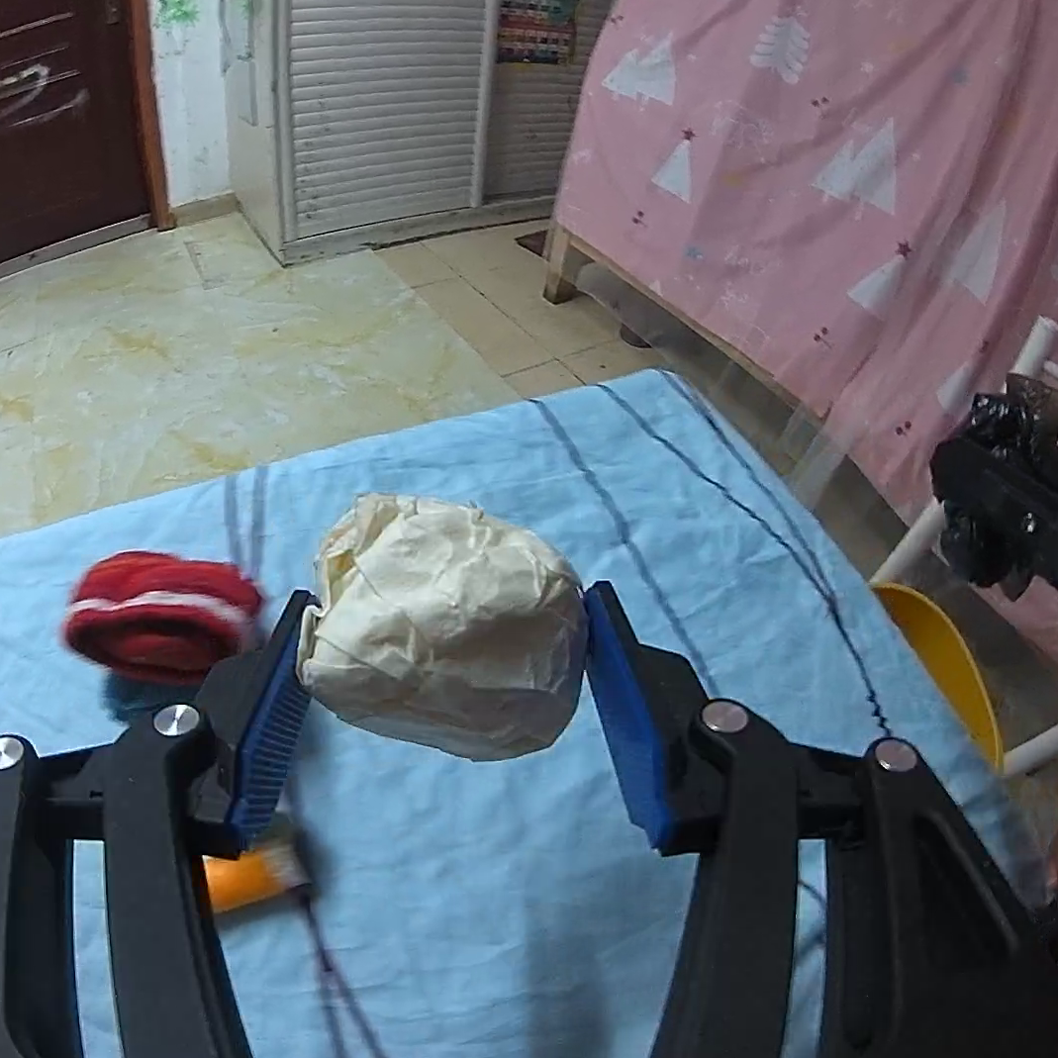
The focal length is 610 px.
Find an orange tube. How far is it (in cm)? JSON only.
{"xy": [248, 878], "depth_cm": 14.5}
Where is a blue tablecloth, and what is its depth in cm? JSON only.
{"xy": [526, 888], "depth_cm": 16.1}
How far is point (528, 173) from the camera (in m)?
2.214
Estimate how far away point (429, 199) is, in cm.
203.9
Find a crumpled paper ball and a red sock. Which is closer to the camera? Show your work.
Crumpled paper ball: at (446, 630), depth ≈ 9.7 cm
Red sock: at (164, 621), depth ≈ 16.6 cm
Compare the depths: 9.7 < 16.6
Answer: crumpled paper ball
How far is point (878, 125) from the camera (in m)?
0.885
